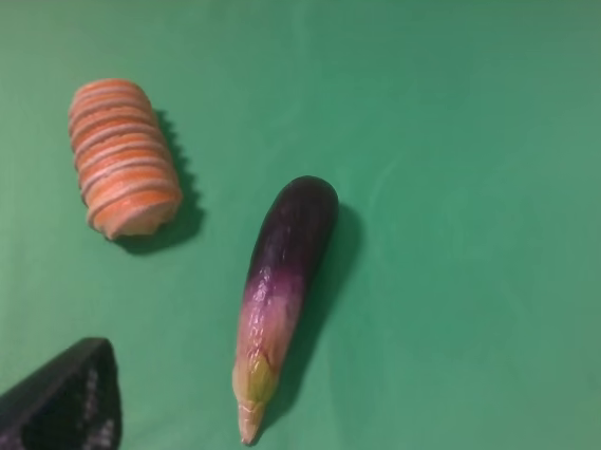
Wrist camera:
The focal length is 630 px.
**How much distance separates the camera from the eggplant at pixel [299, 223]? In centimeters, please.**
40.3 cm from the camera.

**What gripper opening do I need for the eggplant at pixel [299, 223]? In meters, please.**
Around 0.034 m across.

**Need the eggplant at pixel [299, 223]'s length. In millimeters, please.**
I'd guess 153 mm.

